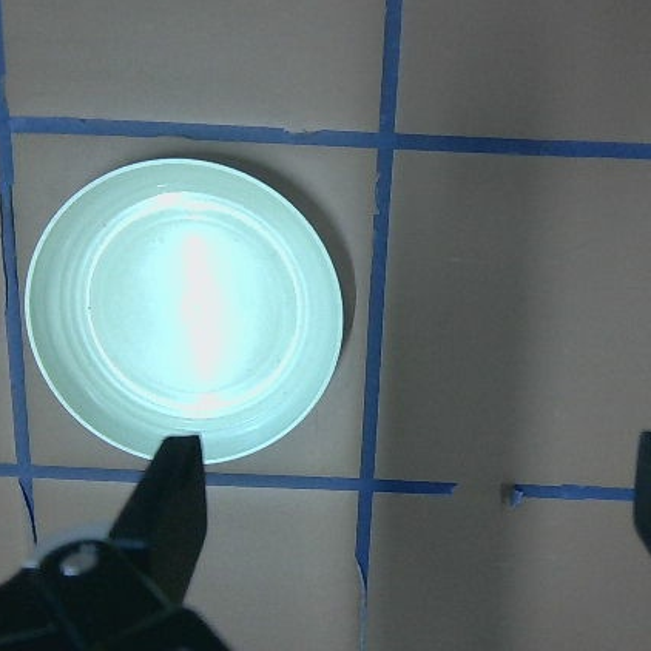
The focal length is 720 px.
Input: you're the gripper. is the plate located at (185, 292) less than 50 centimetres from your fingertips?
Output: yes
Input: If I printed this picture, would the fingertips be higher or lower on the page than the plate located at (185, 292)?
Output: lower
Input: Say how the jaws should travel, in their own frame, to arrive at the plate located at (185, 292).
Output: left 13.5 centimetres; down 3.4 centimetres; forward 30.2 centimetres
